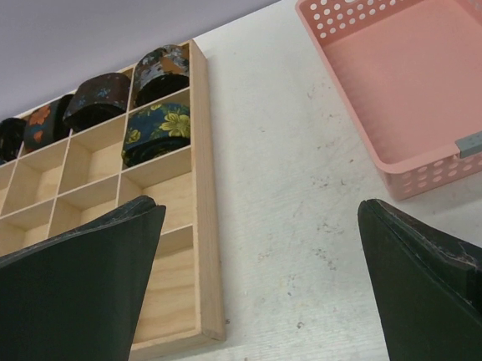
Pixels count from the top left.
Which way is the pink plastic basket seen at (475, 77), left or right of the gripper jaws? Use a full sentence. Measured against the claw, the pink plastic basket lies right.
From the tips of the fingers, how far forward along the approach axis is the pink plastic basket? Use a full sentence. The approach depth from the fingertips to the pink plastic basket is about 25.4 cm.
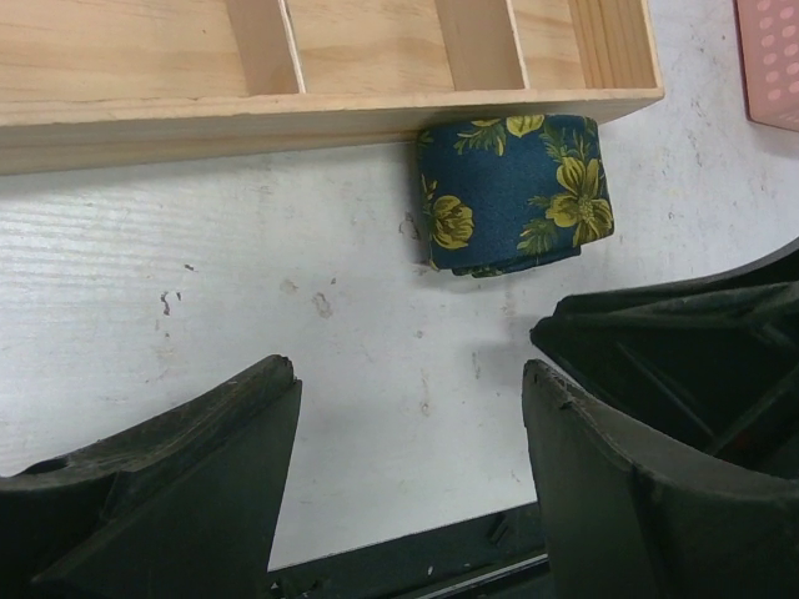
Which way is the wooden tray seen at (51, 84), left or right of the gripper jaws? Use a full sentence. Measured against the claw, the wooden tray lies left.
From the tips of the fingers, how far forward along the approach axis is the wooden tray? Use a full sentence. The approach depth from the fingertips to the wooden tray is about 9.1 cm.
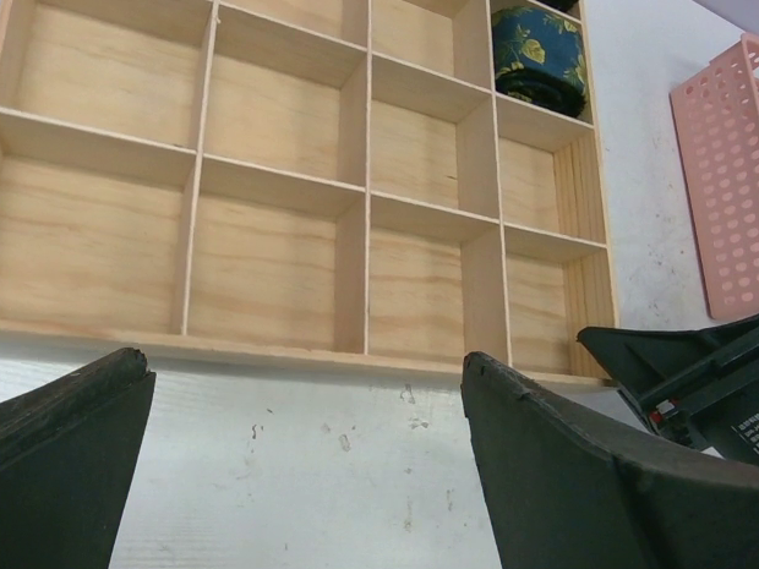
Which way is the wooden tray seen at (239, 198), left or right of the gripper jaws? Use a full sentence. Measured against the claw, the wooden tray lies left.
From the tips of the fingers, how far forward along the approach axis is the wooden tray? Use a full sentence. The approach depth from the fingertips to the wooden tray is about 19.9 cm.
